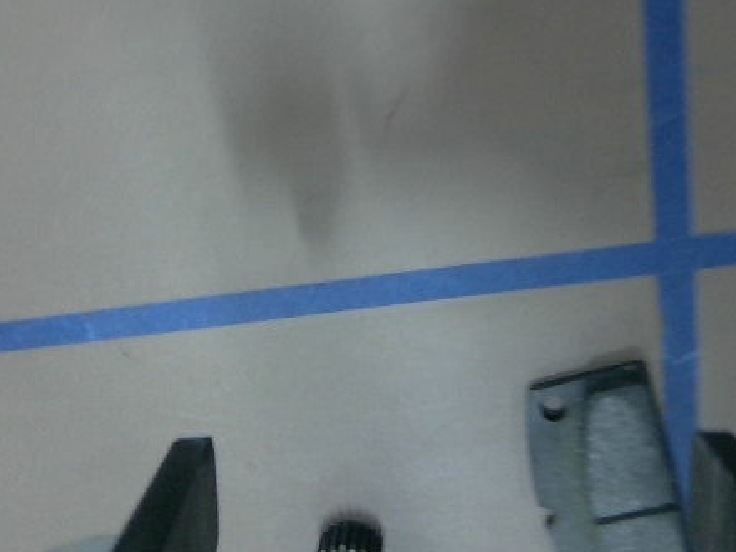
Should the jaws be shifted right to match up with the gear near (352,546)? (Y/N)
N

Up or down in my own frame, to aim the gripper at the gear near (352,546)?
The gripper should go down.

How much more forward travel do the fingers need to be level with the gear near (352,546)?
Still 7.5 cm.

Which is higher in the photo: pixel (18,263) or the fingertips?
Pixel (18,263) is higher in the photo.

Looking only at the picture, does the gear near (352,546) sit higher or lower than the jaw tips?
In the picture, the gear near (352,546) appears lower than the jaw tips.

